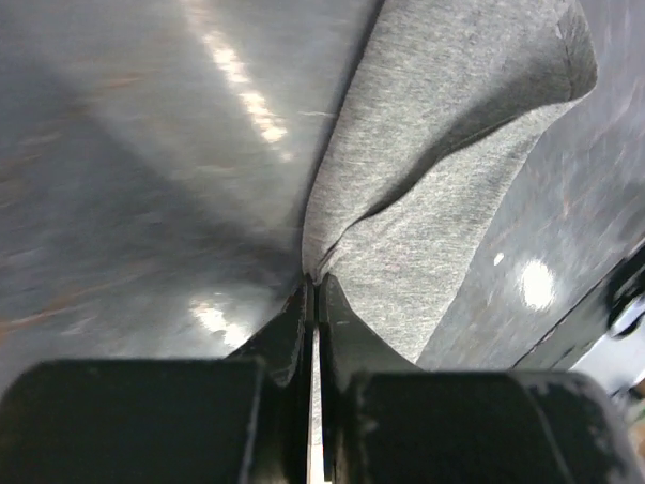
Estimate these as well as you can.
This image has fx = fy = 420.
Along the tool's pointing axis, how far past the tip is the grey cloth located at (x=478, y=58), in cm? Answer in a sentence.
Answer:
Looking down the gripper's axis, the fingertips are behind the grey cloth by 4.9 cm.
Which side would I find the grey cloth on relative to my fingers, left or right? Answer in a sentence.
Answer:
To grasp the grey cloth, the jaws have to slide right.
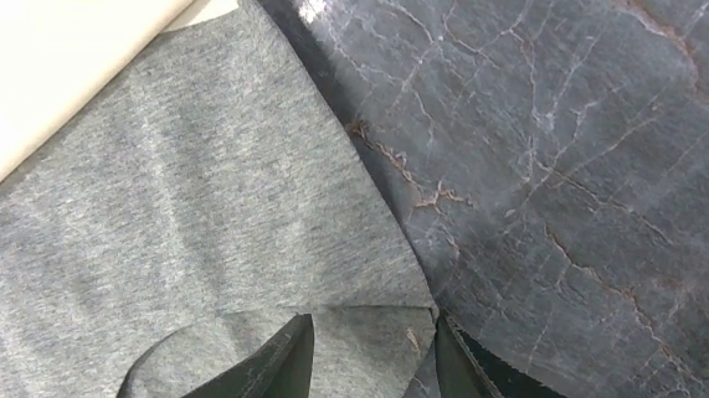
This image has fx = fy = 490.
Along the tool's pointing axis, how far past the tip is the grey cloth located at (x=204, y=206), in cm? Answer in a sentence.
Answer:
Looking down the gripper's axis, the fingertips are behind the grey cloth by 3.2 cm.
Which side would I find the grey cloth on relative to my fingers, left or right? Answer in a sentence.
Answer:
To grasp the grey cloth, the jaws have to slide left.
